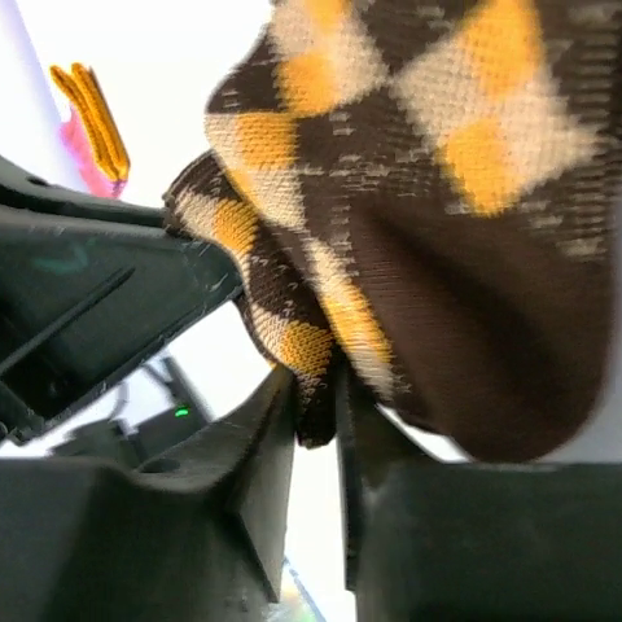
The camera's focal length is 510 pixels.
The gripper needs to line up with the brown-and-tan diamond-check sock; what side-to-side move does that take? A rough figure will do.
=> right by 2cm
